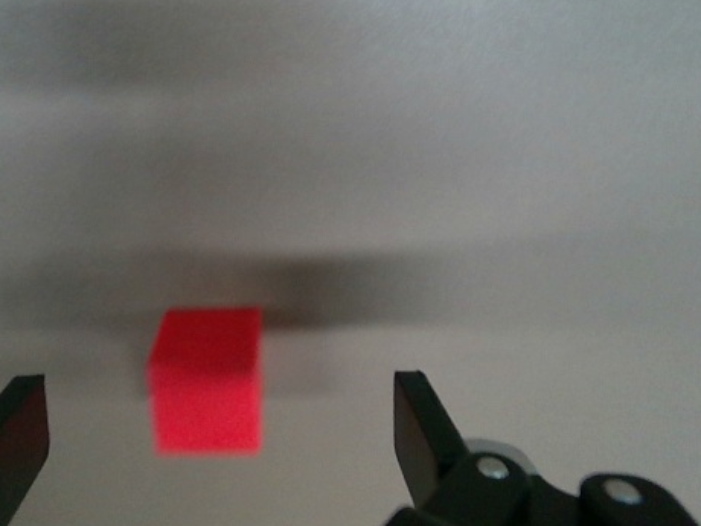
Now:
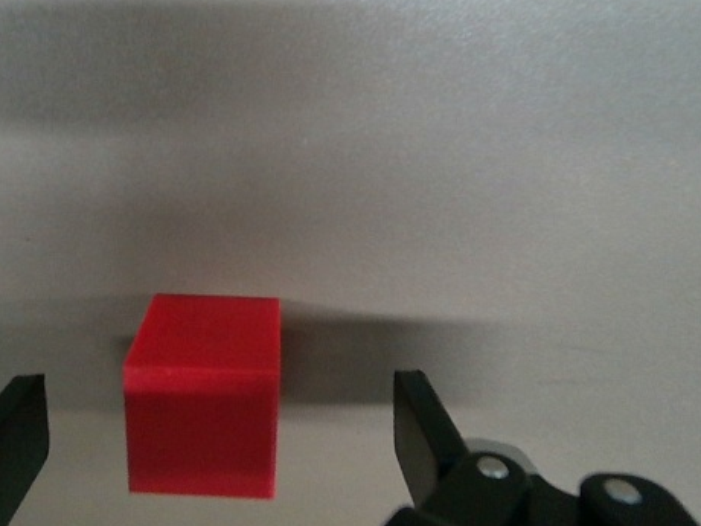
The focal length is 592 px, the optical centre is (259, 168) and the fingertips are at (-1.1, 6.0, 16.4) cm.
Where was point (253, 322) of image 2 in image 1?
[242, 330]
